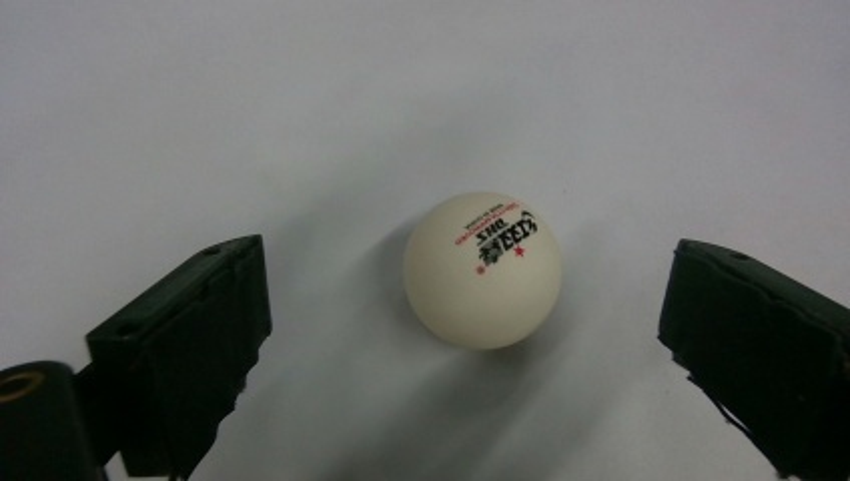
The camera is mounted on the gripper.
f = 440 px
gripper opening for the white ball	4 cm
